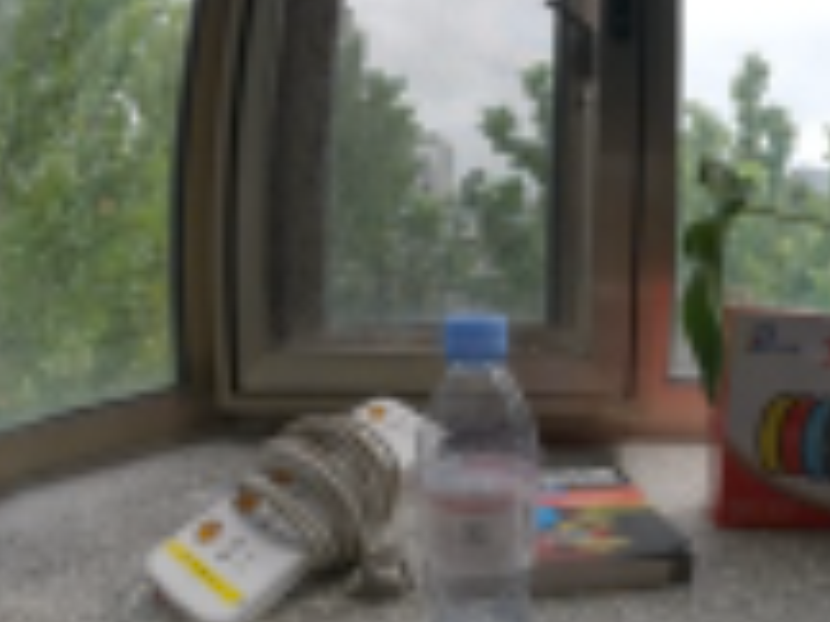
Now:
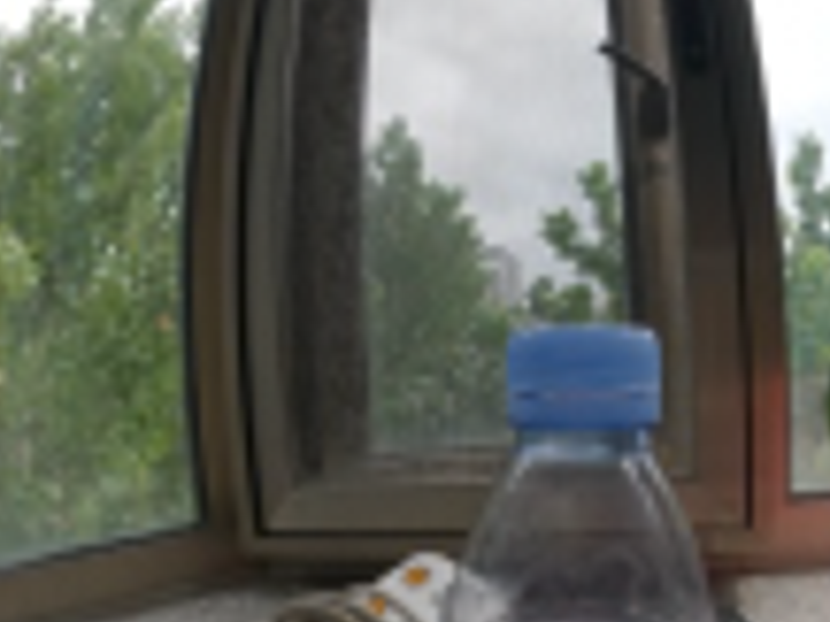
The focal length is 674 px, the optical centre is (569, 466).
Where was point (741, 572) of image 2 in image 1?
[624, 436]
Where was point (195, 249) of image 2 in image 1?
[188, 153]
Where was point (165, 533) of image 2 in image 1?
[148, 395]
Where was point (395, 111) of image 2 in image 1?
[368, 43]
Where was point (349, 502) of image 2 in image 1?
[311, 367]
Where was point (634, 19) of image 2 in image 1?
out of view
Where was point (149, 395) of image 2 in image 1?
[142, 276]
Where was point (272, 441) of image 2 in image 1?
[249, 315]
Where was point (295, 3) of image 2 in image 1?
out of view
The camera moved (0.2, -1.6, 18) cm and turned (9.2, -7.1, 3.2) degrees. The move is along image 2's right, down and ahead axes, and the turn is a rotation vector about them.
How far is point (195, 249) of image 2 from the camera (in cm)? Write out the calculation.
Same point in image 1: (188, 153)
Lens distortion: too large to triangulate
Depth ~ 71.4 cm
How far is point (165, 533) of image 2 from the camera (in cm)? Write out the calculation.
Same point in image 1: (148, 395)
Lens distortion: too large to triangulate
Depth ~ 71.5 cm
